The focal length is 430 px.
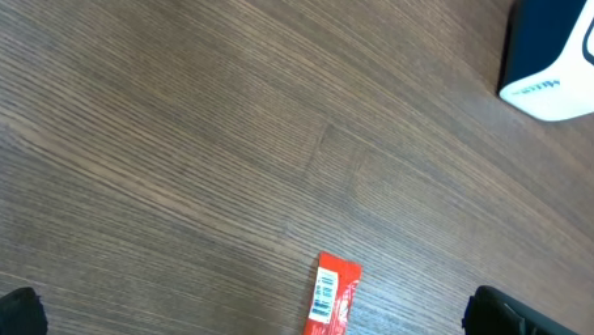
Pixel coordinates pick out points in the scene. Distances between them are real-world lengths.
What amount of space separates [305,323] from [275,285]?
1.35 inches

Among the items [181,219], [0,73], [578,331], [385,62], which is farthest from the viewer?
[578,331]

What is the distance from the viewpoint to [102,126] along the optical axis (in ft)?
0.703

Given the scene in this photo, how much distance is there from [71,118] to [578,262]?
480 mm

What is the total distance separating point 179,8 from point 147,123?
7.1 centimetres

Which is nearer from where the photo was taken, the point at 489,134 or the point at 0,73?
the point at 0,73

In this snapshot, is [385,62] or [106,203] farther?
[385,62]

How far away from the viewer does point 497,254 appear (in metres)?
0.382

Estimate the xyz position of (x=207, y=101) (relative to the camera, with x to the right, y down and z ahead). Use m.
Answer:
(-0.053, -0.039, 0.246)

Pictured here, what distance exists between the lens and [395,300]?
31.8cm

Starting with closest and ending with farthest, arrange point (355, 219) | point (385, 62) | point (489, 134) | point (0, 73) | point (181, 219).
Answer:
point (0, 73)
point (181, 219)
point (355, 219)
point (385, 62)
point (489, 134)

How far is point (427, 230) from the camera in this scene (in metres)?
0.338

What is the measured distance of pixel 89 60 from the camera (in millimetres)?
212

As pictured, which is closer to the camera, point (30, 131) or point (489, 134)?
point (30, 131)

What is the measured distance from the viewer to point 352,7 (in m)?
0.309

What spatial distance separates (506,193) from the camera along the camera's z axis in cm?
39.3

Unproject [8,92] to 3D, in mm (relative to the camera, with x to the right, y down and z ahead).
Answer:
(-139, -36, 192)

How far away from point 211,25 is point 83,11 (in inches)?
2.83

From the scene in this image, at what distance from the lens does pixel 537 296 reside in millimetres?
410

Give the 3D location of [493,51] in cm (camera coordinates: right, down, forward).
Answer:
(17.5, -10.4, 39.4)

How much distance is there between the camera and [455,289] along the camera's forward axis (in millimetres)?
352

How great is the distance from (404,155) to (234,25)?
0.159m

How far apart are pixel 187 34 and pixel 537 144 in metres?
0.345
